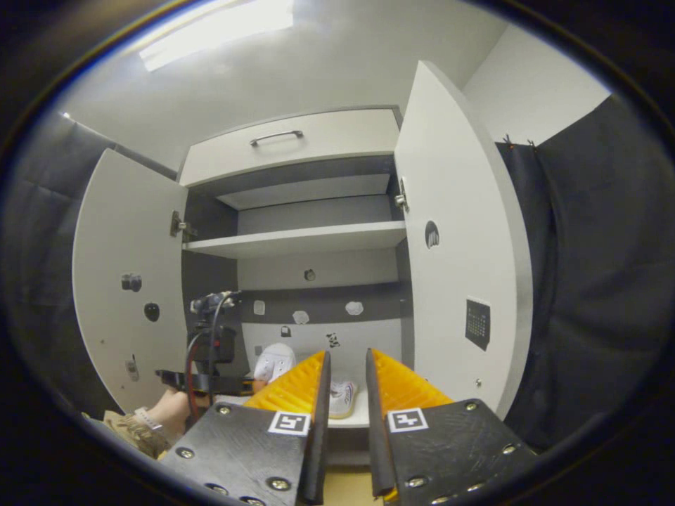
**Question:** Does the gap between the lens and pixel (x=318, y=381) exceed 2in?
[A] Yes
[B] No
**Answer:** [A]

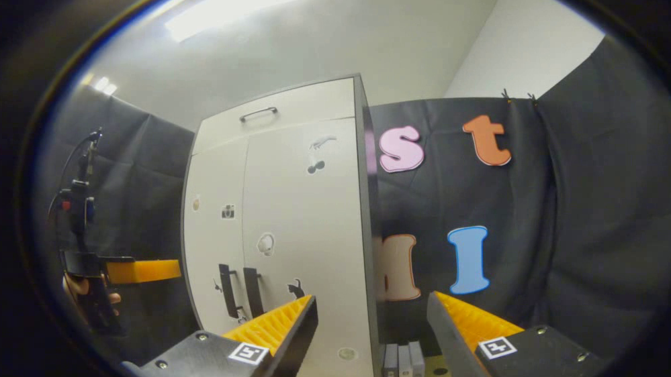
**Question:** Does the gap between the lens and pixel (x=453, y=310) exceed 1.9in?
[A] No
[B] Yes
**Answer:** [B]

